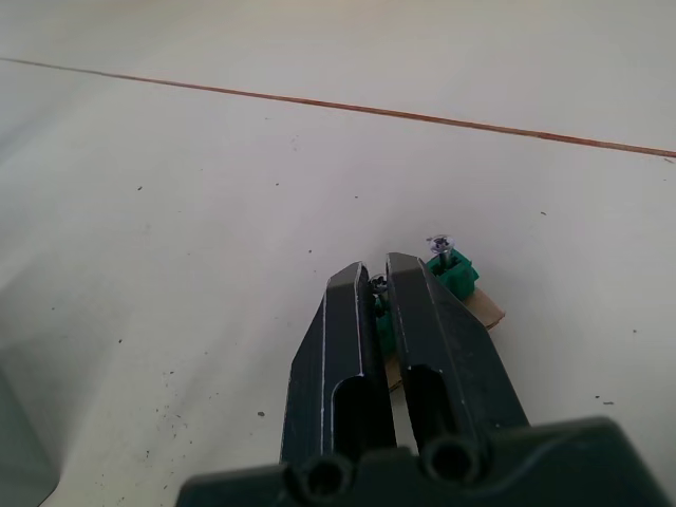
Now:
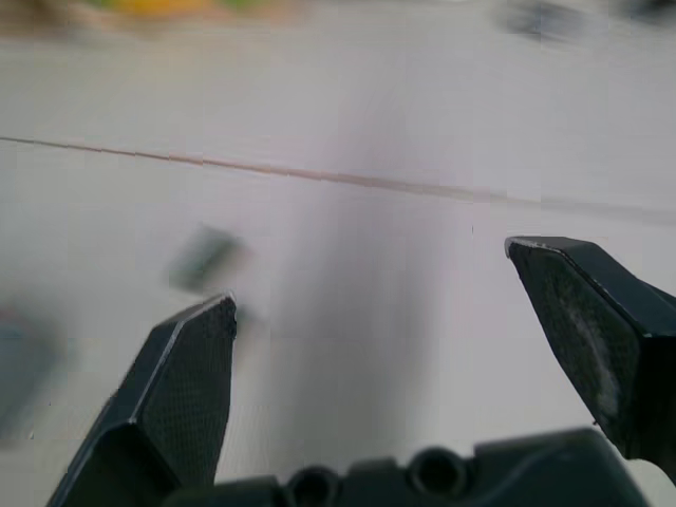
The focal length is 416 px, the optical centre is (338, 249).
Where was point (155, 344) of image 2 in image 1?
on the gripper
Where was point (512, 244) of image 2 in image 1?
on the gripper
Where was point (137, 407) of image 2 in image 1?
on the gripper
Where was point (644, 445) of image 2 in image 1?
on the gripper
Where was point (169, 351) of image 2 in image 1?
on the gripper
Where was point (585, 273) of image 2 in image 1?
on the gripper
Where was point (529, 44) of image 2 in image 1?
out of view
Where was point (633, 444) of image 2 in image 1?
on the gripper
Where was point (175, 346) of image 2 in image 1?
on the gripper
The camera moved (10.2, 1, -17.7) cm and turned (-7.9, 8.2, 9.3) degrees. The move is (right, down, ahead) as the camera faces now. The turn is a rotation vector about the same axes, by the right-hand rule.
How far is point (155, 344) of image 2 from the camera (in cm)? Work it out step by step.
In image 1: it moves with the camera, so can't triangulate
Depth ~ 7.4 cm
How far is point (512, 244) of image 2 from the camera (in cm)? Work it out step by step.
In image 1: it moves with the camera, so can't triangulate
Depth ~ 10.3 cm
